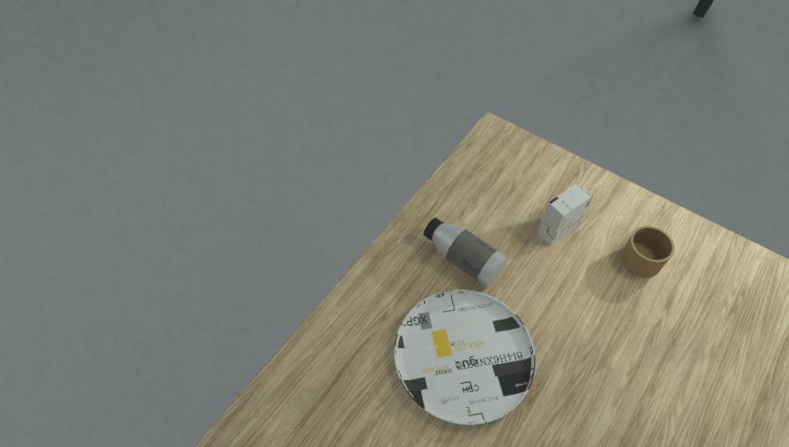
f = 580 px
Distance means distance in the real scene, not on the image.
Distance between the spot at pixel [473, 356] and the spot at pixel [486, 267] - 0.112 metres
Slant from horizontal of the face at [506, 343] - 0°
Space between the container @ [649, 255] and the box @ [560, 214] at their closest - 0.066 metres
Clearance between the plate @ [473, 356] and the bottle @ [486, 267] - 0.009 metres
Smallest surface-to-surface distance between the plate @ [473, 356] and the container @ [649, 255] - 0.174 metres
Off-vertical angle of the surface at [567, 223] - 0°
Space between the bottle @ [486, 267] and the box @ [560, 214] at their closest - 0.076 metres
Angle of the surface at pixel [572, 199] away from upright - 90°
